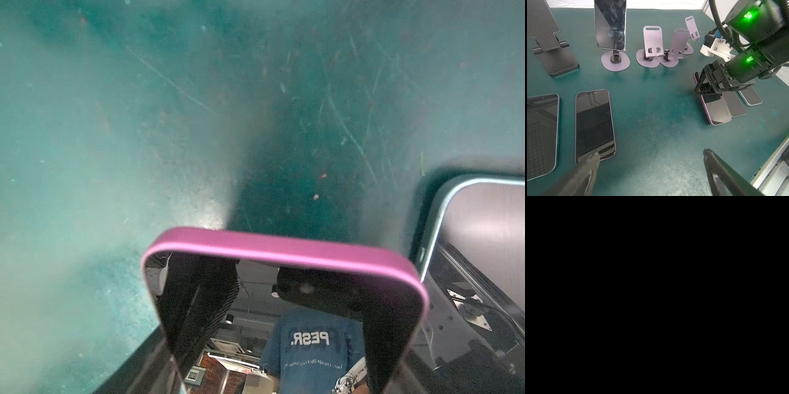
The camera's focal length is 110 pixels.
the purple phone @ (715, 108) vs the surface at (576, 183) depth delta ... 25.6 cm
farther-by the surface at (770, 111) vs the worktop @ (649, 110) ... 12.3 cm
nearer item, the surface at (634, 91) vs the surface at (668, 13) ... the surface at (634, 91)
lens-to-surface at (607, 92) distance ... 27.2 cm
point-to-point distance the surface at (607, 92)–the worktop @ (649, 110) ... 11.4 cm
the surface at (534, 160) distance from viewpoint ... 17.7 cm
